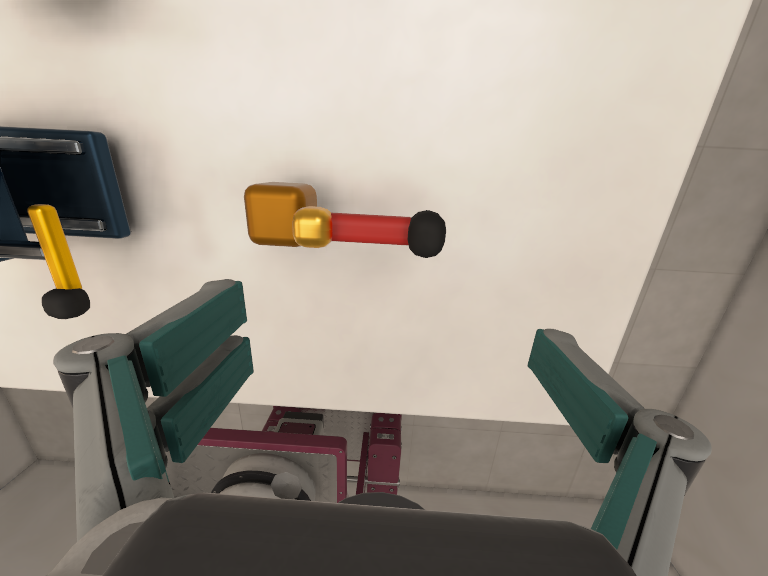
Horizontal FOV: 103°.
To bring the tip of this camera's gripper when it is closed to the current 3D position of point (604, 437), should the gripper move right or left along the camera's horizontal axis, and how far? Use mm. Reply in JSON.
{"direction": "right", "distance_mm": 59}

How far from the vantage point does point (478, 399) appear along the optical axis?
0.404 meters

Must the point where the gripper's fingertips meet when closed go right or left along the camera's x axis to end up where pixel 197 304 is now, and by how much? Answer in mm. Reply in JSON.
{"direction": "left", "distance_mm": 63}

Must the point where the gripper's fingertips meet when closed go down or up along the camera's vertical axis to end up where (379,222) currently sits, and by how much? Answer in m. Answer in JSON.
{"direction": "up", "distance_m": 0.067}

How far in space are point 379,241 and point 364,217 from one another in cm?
2.0

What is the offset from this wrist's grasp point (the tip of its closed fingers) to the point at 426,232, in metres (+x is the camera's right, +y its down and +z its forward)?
(0.026, -0.057, 0.069)

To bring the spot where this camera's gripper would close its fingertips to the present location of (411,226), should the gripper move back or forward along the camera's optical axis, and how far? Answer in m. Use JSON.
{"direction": "forward", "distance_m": 0.075}

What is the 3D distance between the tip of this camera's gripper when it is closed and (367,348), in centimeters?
25.8

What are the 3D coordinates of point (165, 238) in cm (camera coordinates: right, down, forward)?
(-24.2, -5.5, 34.0)

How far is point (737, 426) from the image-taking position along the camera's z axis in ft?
3.999

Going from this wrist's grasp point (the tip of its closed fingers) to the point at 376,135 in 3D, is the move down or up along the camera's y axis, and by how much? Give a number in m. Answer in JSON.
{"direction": "up", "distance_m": 0.167}

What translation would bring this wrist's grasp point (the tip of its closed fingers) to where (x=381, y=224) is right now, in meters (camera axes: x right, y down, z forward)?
(-0.004, -0.065, 0.082)

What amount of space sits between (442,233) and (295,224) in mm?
99

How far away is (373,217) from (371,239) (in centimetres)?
1.5

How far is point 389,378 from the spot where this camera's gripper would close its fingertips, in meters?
0.283

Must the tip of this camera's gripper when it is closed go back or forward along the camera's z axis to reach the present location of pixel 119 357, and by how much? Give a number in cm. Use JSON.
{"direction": "back", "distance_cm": 5.7}

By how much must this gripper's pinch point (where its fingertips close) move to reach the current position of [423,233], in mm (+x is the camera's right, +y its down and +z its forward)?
(24, -57, 69)

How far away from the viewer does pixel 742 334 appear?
1221 millimetres

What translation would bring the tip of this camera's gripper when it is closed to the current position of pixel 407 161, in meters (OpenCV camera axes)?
(0.021, -0.146, 0.170)

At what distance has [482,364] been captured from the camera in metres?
0.384
